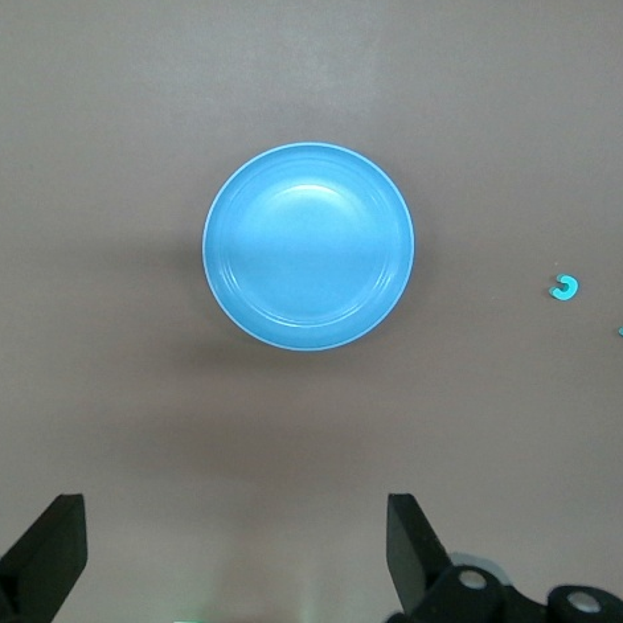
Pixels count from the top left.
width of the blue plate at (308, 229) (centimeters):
19.6
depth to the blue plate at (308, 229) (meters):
0.493
